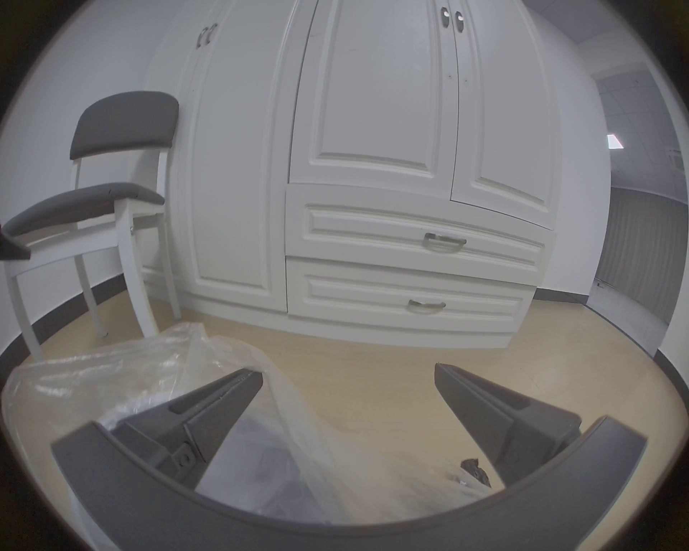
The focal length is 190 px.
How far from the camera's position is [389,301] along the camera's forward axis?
1.635ft

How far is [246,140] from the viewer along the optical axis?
0.382 metres

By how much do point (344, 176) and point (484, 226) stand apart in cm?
37.0

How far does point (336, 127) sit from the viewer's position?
1.191 ft

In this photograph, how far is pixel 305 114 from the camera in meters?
0.353

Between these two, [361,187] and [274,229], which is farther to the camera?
[274,229]

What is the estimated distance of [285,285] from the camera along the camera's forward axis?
51.2 cm

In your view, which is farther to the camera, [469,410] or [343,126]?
[343,126]

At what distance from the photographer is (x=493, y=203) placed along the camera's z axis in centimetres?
38.2

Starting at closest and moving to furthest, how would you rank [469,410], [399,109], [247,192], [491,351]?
[469,410]
[399,109]
[247,192]
[491,351]

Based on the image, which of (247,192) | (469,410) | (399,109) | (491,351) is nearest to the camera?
(469,410)

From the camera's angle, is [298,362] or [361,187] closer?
[361,187]

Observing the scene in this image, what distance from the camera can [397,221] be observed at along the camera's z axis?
41.7 cm

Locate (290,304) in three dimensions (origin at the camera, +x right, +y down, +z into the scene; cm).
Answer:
(-15.6, 8.1, 53.1)

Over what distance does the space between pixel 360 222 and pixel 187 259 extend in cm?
58.6

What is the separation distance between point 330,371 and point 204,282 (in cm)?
50.3

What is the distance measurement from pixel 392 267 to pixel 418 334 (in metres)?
0.238

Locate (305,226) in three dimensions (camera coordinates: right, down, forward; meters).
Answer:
(-0.095, -0.122, 0.442)

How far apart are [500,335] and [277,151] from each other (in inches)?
34.73

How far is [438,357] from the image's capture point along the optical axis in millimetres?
517

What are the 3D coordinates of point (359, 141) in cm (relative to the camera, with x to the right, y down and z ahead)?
(3.5, -30.8, 37.1)

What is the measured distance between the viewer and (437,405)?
0.355m

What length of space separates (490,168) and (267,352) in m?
0.777
